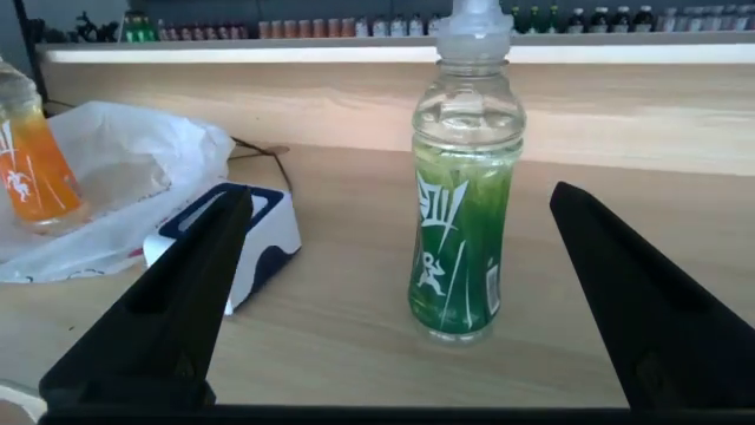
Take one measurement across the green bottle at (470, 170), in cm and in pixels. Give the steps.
Actual size ≈ 5.8 cm
Edges: (416, 169), (513, 171)
Size in the image = sqrt((513 - 416)^2 + (171 - 169)^2) = 97 px
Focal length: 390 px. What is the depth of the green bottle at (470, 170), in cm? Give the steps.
Depth = focal length * actual size / size in the image = 390 * 5.8 / 97 = 23.3 cm
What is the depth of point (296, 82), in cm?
64.0
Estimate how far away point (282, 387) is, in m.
0.26
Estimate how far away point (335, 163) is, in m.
0.60
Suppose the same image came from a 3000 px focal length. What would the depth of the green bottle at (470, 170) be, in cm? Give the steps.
Depth = focal length * actual size / size in the image = 3000 * 5.8 / 97 = 179.4 cm
